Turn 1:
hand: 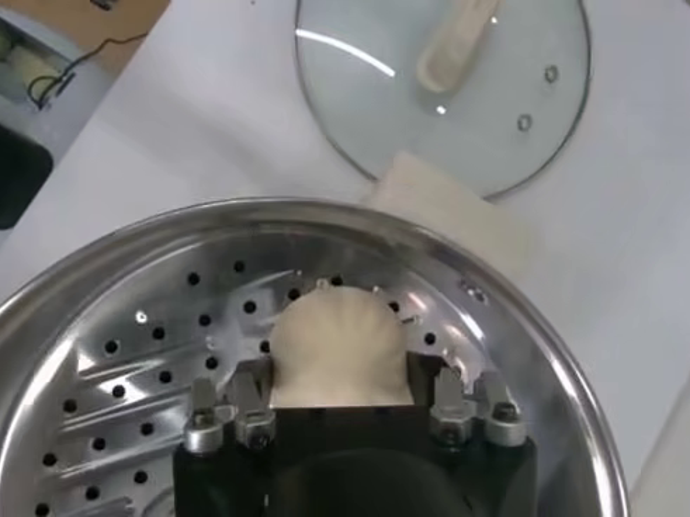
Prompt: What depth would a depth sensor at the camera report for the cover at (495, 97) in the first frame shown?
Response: 42.6 centimetres

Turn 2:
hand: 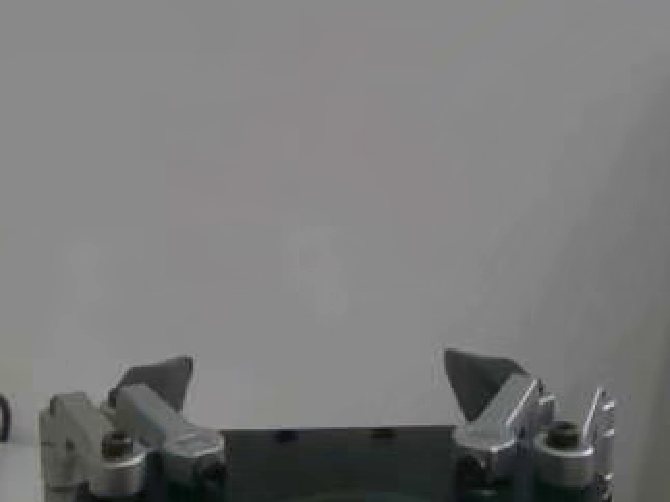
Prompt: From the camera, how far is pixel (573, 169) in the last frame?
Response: 67.9 centimetres

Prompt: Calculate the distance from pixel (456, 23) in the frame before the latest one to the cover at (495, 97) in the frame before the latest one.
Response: 7.3 centimetres

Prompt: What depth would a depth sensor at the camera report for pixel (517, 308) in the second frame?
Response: 67.2 centimetres

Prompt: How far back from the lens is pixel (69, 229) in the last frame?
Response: 56.8 centimetres

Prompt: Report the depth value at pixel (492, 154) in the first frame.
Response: 42.2 centimetres

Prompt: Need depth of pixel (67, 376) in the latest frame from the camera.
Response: 57.1 centimetres

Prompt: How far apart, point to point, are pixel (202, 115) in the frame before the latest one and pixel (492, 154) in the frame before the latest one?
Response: 25.6 centimetres

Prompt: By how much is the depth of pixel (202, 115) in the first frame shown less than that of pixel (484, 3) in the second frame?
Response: 26.0 centimetres

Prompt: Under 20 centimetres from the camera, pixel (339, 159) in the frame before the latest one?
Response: no

